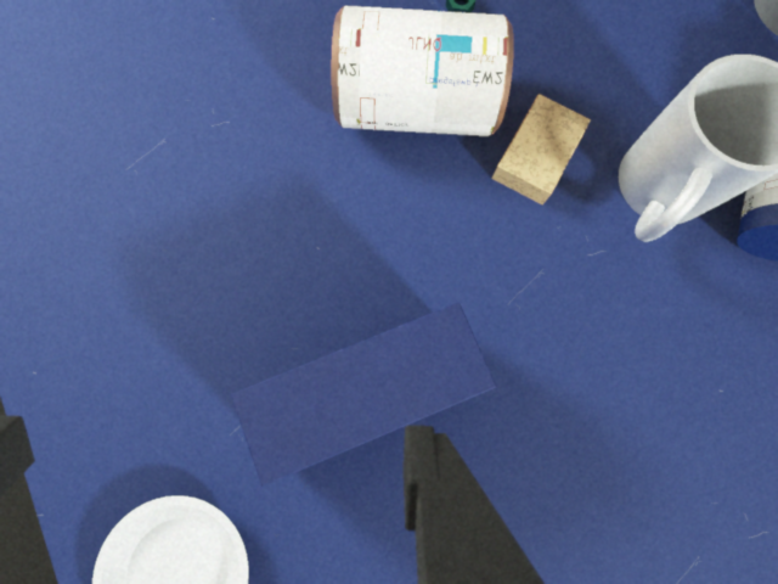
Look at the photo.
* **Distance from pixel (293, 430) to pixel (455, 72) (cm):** 22.6
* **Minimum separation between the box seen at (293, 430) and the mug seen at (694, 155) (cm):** 12.8
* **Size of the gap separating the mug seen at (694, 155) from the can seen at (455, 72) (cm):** 9.3
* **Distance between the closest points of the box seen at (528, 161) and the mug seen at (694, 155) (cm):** 3.4
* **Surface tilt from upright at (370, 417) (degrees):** 90
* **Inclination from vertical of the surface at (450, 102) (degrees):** 30
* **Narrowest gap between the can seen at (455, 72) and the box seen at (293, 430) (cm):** 12.5
